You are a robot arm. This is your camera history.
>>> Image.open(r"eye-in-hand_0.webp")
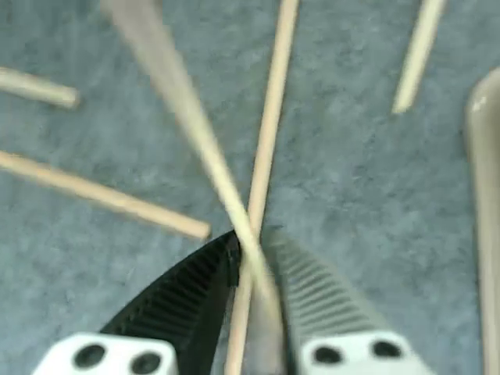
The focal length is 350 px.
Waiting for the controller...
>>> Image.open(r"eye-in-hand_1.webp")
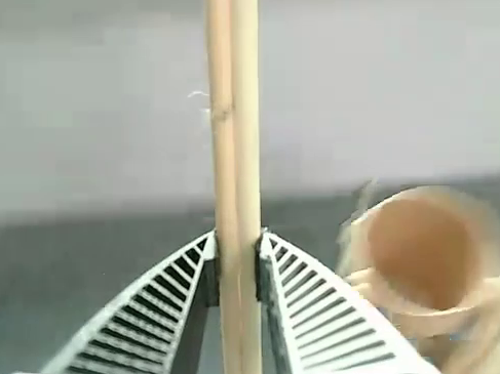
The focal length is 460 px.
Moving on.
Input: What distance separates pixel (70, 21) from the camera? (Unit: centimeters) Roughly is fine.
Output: 37 centimeters
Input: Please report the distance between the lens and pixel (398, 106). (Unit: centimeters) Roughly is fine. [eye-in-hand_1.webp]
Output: 43 centimeters
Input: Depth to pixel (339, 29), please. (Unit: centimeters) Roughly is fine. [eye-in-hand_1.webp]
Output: 37 centimeters
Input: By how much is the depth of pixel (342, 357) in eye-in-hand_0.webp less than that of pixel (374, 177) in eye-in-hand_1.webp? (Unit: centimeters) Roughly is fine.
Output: 43 centimeters
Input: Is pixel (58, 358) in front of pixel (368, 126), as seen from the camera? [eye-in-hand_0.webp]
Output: yep
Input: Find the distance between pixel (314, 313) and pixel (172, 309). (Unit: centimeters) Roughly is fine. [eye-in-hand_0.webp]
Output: 4 centimeters
